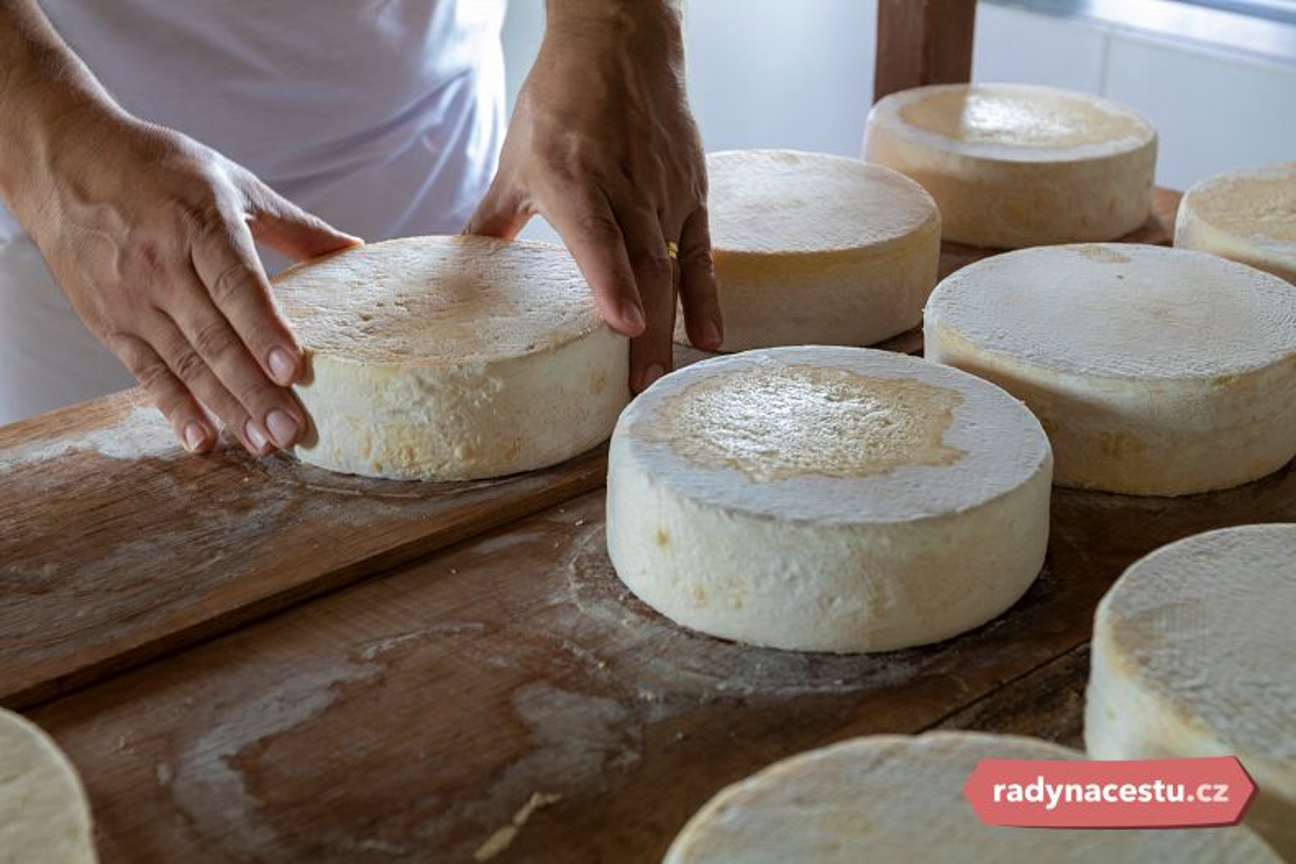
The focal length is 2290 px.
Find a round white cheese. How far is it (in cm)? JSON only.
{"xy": [827, 499], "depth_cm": 87.1}
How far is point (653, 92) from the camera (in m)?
1.12
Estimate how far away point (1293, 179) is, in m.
1.18
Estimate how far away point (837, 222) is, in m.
1.14
